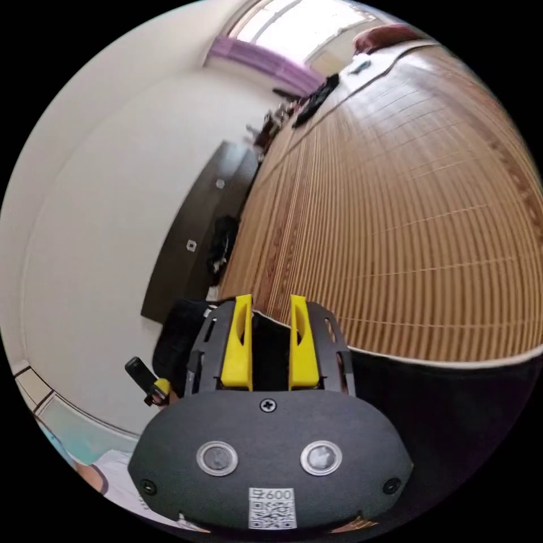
Pixel (273, 313) — depth in feet? Digits only. Answer: 1.6
Pixel (146, 184) — depth in feet? Digits only. Answer: 5.0
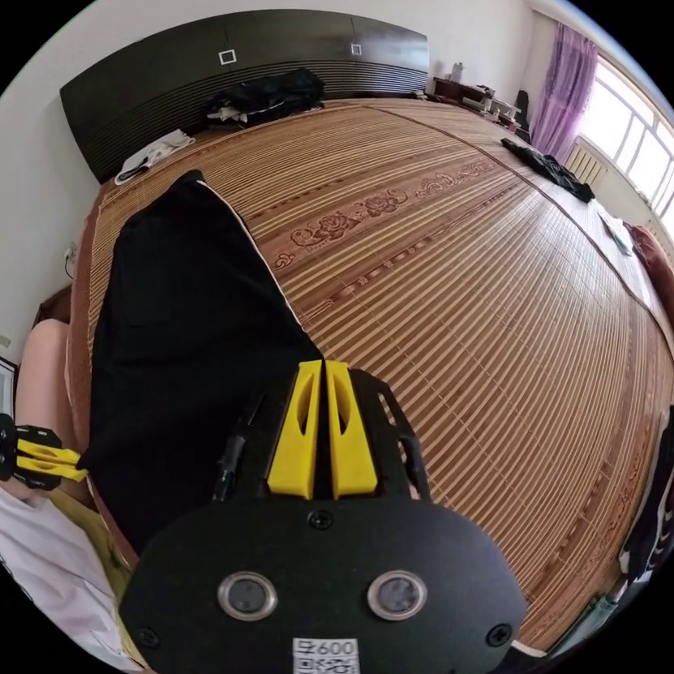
Pixel (449, 465) — depth in feet? Digits only. Answer: 0.8
Pixel (397, 172) — depth in feet? Digits only. Answer: 1.6
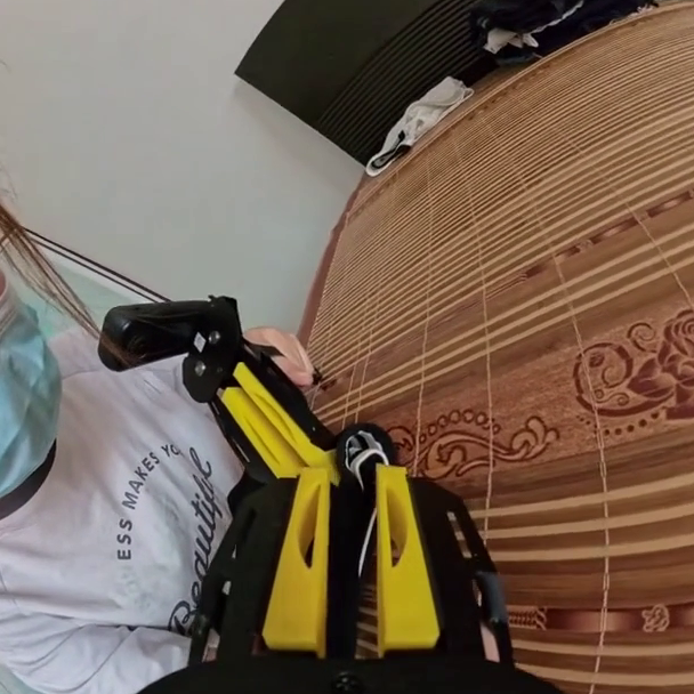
Pixel (467, 316) — depth in feet? Digits only. Answer: 1.0
Pixel (492, 171) — depth in feet? Digits only. Answer: 1.4
